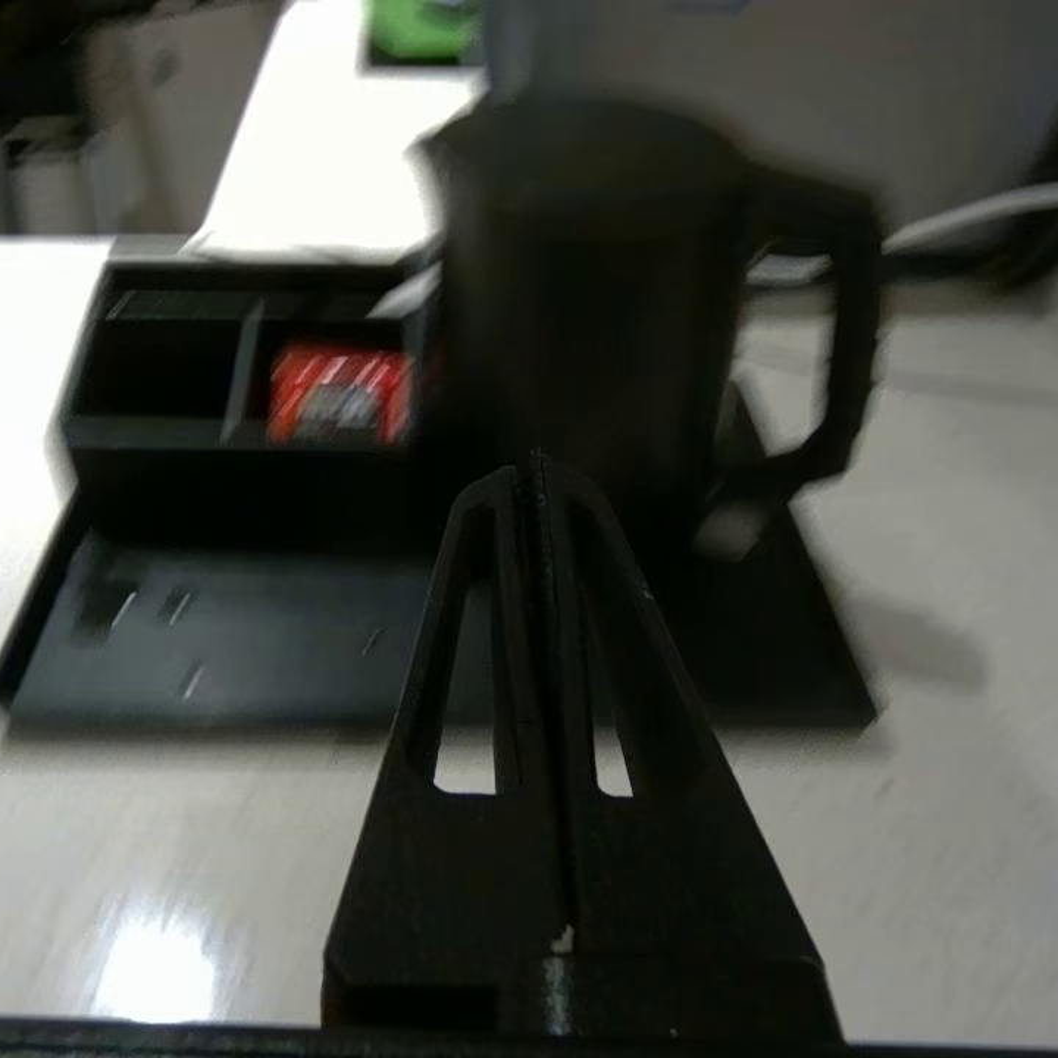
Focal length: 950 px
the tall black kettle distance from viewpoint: 31.1cm
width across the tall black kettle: 16.4cm
